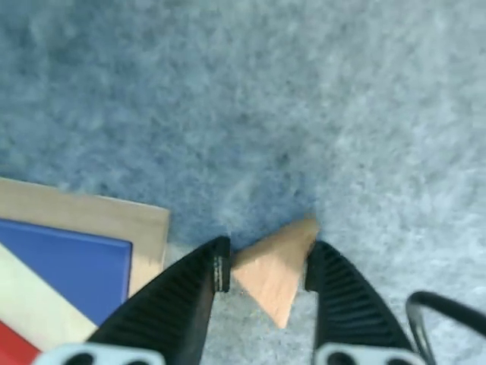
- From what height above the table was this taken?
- approx. 9.9 cm
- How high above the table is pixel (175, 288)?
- approx. 2.6 cm
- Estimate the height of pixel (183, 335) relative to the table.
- approx. 4.1 cm
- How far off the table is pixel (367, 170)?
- approx. 0.0 cm
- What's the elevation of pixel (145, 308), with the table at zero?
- approx. 3.5 cm
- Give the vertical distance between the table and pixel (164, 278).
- approx. 2.3 cm
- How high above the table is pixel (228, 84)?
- approx. 0.0 cm
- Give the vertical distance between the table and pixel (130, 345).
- approx. 4.6 cm
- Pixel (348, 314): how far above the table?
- approx. 3.4 cm
